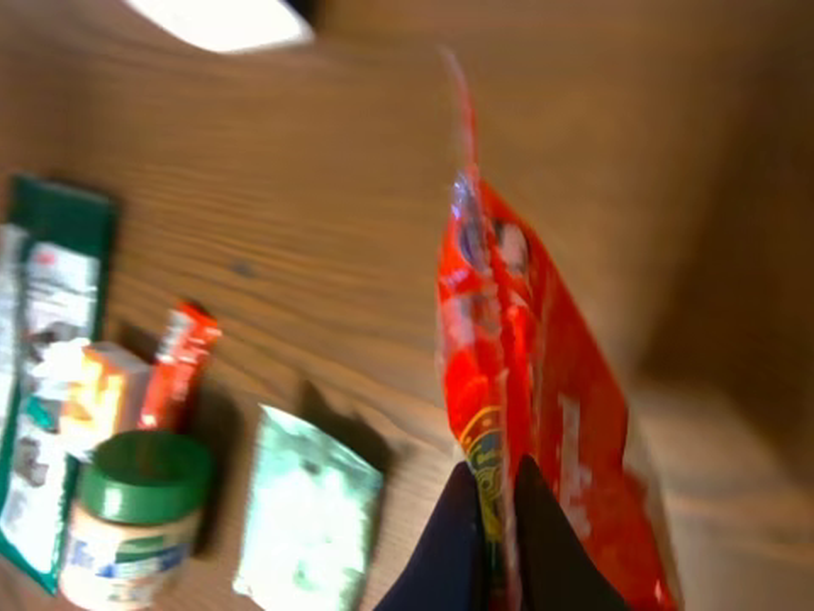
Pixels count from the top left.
The red snack bag at column 192, row 333, length end to end?
Lengthwise, the red snack bag at column 192, row 333 comes in at around 8.6cm.
How do the pale green packet at column 316, row 486 and the red snack bag at column 192, row 333 compare, which is closer to the camera?
Between the pale green packet at column 316, row 486 and the red snack bag at column 192, row 333, the lens is nearest to the pale green packet.
Looking at this photo, what's the depth of the jar at column 143, row 484?
From the lens, the jar at column 143, row 484 is about 30.0cm away.
